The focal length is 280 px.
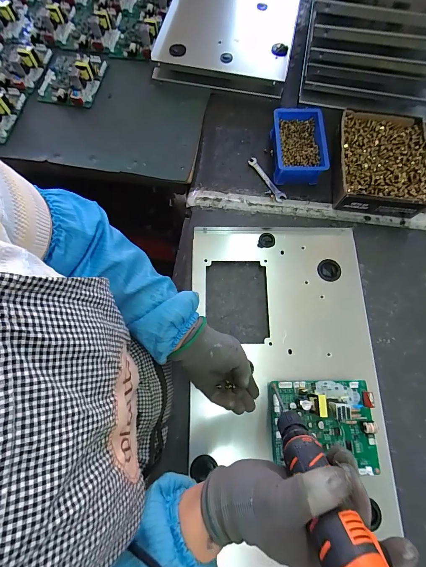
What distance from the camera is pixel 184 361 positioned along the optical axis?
0.374 m

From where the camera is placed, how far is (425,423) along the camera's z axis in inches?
18.12

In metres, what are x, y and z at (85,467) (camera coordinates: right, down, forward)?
(-0.086, 0.125, 0.189)

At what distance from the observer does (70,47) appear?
70.2cm

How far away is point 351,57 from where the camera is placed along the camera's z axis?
60.1 cm

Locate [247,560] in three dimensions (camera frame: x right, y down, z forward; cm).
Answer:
(4.9, 39.1, 39.4)

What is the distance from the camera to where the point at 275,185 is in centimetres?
58.9

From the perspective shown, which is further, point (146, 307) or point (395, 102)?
point (395, 102)

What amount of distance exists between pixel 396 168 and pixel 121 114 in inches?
23.97

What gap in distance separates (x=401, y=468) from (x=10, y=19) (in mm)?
1337

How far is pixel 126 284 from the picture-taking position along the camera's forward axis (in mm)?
329

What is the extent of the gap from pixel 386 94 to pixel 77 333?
2.685ft

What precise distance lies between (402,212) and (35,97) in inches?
33.73

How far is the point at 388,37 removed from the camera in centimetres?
57.8

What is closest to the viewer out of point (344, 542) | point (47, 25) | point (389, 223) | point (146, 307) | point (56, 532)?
point (56, 532)

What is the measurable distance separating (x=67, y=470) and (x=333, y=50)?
0.811 metres

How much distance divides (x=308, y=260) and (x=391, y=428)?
0.311 meters

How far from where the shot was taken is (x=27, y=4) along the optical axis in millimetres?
745

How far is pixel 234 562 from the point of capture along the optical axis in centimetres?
39.1

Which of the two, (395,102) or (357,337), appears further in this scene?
(395,102)

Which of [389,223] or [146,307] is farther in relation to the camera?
[389,223]

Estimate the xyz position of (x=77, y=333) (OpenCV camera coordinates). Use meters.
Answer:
(-0.095, 0.035, 0.195)

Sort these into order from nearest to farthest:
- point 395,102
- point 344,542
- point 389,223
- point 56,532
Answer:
point 56,532 → point 344,542 → point 389,223 → point 395,102
